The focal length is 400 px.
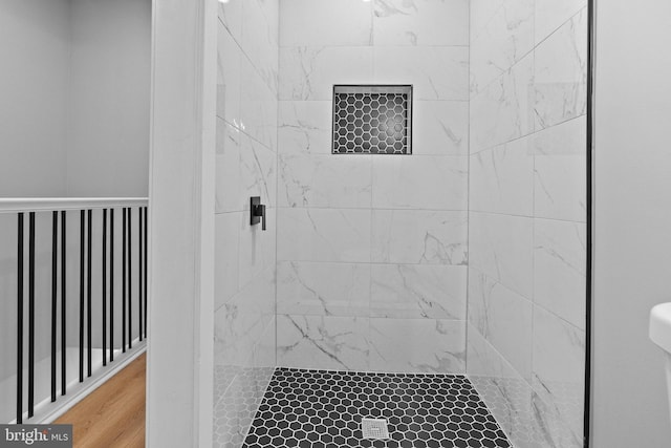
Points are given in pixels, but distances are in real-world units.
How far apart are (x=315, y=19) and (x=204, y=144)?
1.62 m

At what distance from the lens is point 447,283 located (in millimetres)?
2406

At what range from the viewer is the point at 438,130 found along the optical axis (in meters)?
2.39

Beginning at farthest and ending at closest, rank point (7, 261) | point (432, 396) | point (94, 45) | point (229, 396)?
point (94, 45) > point (7, 261) > point (432, 396) > point (229, 396)

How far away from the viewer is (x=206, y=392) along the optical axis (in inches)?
48.1

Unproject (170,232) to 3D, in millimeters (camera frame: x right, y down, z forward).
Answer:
(-482, 25, 1158)

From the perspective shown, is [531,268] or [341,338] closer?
[531,268]

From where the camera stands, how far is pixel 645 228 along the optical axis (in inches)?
41.4

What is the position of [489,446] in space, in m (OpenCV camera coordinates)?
(0.65, 0.95, 1.69)

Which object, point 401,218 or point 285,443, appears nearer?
point 285,443

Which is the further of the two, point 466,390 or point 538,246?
point 466,390

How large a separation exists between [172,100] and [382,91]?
62.4 inches

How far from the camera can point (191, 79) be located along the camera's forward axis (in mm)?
1145

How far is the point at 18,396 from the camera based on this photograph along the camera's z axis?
6.15 feet

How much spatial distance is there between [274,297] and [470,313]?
116cm

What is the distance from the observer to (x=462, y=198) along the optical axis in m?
2.40

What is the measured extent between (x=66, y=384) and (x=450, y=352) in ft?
7.62

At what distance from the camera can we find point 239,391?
162cm

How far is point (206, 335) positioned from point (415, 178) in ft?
5.30

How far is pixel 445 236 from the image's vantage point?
2.40 meters

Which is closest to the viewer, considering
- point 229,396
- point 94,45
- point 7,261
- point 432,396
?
point 229,396

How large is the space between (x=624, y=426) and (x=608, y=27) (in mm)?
1136

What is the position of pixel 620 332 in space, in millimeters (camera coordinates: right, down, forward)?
(806, 306, 1123)
